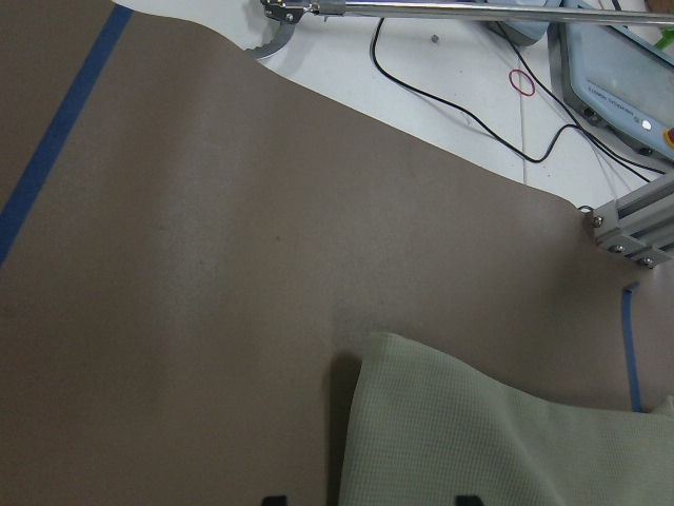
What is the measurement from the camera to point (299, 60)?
1.580 feet

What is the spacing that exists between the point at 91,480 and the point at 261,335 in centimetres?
9.4

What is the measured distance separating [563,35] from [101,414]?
29.65 inches

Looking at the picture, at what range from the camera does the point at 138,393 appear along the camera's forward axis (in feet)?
0.702

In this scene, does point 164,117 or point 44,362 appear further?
point 164,117

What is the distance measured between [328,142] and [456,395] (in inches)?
6.76

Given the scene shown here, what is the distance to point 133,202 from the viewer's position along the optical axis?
245 mm

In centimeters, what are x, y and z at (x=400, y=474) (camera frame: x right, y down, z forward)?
(3.2, 11.2, 25.1)

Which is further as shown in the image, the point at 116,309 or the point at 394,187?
the point at 394,187

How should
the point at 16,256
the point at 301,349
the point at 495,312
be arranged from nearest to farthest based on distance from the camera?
the point at 16,256 < the point at 301,349 < the point at 495,312

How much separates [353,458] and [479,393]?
3.09 inches

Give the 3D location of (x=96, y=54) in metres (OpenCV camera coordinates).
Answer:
(-0.133, -0.111, 0.269)

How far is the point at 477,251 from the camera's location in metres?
0.335

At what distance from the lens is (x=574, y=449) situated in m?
0.305

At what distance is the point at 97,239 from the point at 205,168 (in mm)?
70

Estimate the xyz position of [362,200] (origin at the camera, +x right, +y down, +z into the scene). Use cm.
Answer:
(1.6, -3.5, 30.9)

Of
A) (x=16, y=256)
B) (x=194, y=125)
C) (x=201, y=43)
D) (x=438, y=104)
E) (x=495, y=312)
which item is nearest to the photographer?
(x=16, y=256)

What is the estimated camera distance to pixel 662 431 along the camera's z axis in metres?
0.322

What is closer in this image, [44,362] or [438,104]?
[44,362]

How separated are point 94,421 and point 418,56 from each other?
507 millimetres

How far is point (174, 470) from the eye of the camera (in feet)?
0.684

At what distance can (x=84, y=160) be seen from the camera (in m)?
0.243

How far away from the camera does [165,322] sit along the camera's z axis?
230mm
